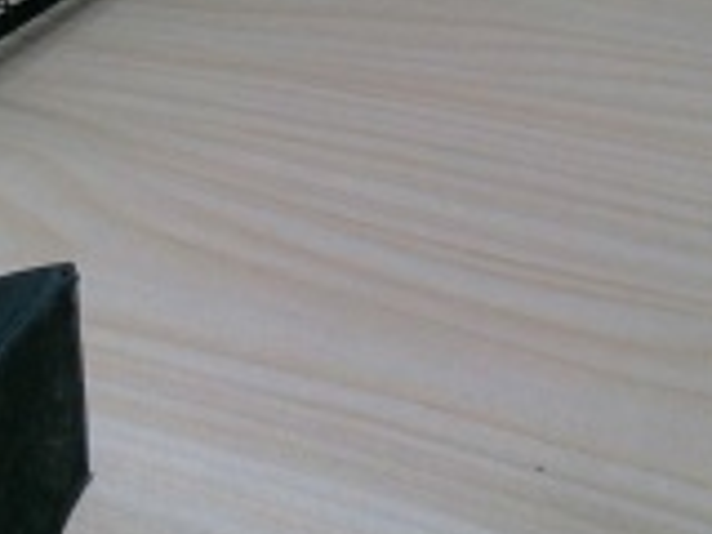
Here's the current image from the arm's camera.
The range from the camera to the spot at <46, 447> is 8.1 centimeters.
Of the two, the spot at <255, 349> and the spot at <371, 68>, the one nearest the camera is the spot at <255, 349>.
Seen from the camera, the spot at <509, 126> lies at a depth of 24.0 centimeters.
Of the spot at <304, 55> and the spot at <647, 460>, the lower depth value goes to the spot at <647, 460>.
